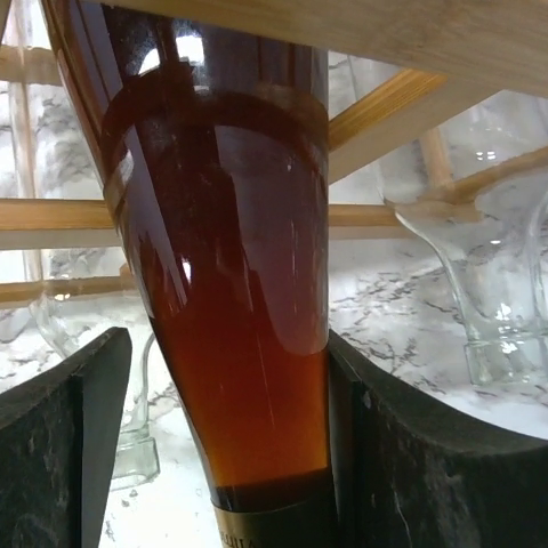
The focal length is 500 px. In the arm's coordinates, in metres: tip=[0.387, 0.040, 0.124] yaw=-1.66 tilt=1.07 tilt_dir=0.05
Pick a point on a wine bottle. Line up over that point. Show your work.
Wine bottle: at (199, 96)
Spot straight below the gripper: (222, 340)
Gap right in the image: about 0.015 m (measured in the arm's xy plane; from this camera angle, the point appears left of the landing spot)
Gap up in the image: about 0.042 m
Image right, in the arm's axes = (cos(yaw), sin(yaw)) = (cos(-1.66), sin(-1.66)) = (-0.089, -0.996)
Image up, in the arm's axes = (-sin(yaw), cos(yaw)) = (0.996, -0.089)
Move = gap right * image right + gap up * image up = 0.015 * (-0.089, -0.996) + 0.042 * (0.996, -0.089) = (0.040, -0.019) m
Goal = tip + move = (0.387, 0.040) + (0.040, -0.019) = (0.427, 0.021) m
Length of the move = sqrt(0.040^2 + (-0.019)^2) = 0.044 m
Lined up before moving (within 0.02 m)? 0.044 >= 0.02, so no
